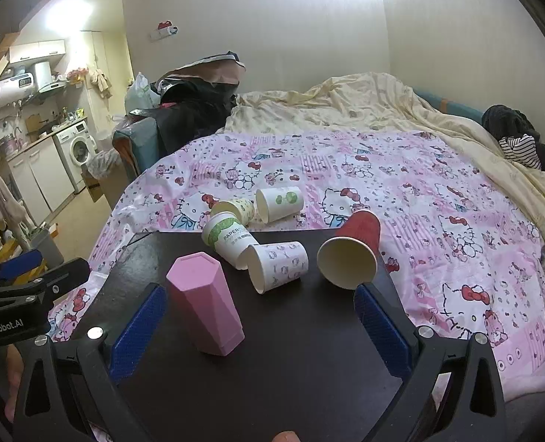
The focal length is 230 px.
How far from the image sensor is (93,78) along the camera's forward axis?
1818 millimetres

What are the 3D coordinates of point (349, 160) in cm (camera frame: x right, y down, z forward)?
(23.3, -18.3, 64.8)

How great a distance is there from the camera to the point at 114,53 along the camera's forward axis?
2090mm

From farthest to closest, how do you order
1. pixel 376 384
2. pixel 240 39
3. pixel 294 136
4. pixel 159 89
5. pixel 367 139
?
pixel 240 39 > pixel 159 89 > pixel 294 136 > pixel 367 139 > pixel 376 384

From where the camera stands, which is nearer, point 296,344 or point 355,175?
point 296,344

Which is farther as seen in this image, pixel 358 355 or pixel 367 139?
pixel 367 139

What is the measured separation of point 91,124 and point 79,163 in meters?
0.613

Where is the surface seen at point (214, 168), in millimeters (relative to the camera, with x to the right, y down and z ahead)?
(-172, -159, 660)

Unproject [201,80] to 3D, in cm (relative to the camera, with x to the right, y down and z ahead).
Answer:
(-40.6, -82.1, 110.5)

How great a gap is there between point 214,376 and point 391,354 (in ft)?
0.760

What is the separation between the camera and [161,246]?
41.0cm

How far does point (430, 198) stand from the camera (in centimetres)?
45.9

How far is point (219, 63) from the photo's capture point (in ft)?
3.391

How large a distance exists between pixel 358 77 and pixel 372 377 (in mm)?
1708

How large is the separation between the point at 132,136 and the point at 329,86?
1.281m

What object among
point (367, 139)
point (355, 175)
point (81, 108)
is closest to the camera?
point (355, 175)

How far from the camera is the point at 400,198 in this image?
46.9 cm

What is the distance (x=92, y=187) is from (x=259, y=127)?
0.936 meters

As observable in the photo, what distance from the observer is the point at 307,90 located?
151.8 centimetres

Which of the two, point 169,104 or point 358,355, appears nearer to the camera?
point 358,355

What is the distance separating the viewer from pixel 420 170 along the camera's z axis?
58.0 cm

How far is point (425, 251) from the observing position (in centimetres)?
33.5

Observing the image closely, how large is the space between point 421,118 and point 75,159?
10.771 ft
